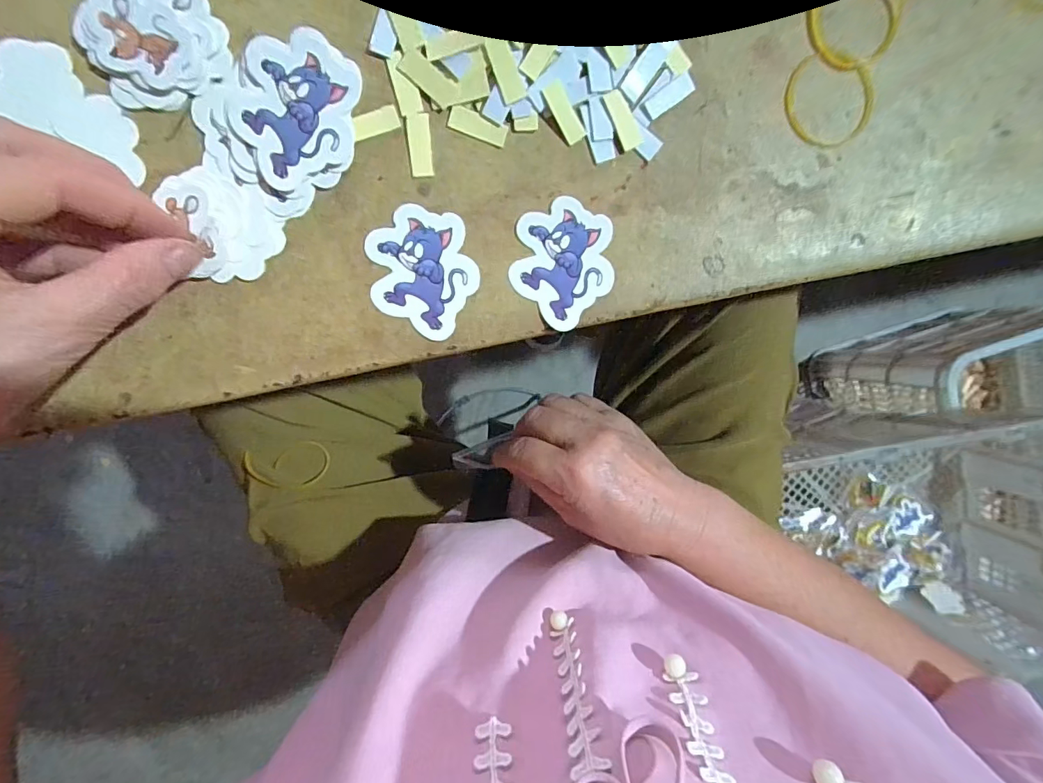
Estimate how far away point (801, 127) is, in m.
0.234
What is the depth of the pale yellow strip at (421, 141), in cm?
22.1
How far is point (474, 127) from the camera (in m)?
0.221
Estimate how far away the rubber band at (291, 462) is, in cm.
37.8
